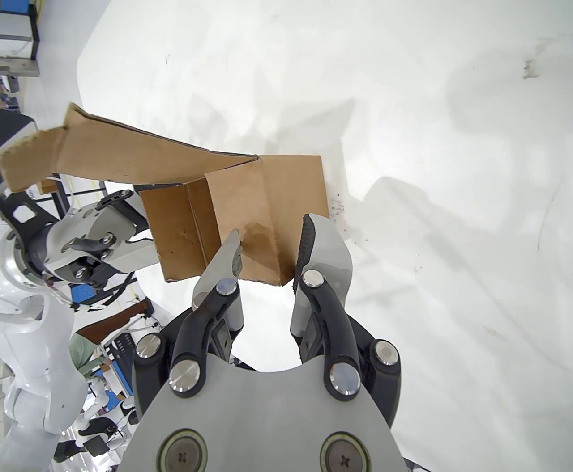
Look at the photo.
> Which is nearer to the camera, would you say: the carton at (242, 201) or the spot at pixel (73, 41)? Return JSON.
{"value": "carton at (242, 201)"}
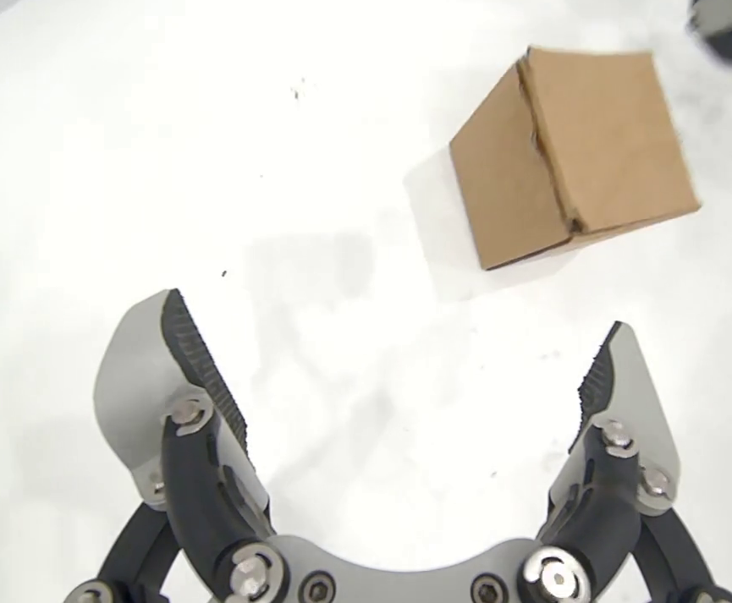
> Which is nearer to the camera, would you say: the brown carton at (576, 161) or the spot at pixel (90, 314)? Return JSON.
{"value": "brown carton at (576, 161)"}
